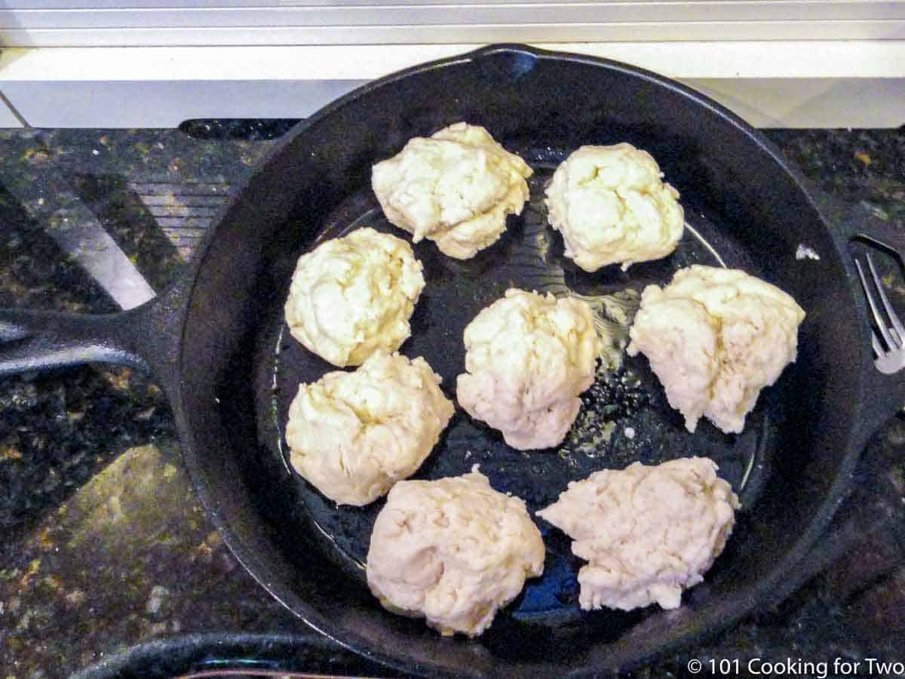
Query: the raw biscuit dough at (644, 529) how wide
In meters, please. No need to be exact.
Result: 0.08 meters
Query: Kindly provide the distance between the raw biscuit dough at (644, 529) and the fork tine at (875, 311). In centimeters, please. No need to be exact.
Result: 16 centimeters
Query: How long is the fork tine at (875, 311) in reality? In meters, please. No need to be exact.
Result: 0.05 meters
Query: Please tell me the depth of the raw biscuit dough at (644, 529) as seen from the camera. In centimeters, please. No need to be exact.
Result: 52 centimeters
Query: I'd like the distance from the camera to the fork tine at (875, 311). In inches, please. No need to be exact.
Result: 21 inches
